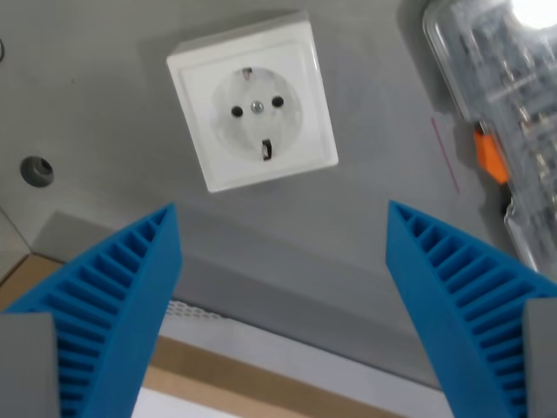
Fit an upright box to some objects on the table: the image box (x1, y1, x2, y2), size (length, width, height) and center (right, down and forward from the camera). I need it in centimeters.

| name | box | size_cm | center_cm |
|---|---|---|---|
| white power socket | [167, 13, 338, 192] | [6.1, 5.8, 5.0] | [-1.0, -5.0, 24.2] |

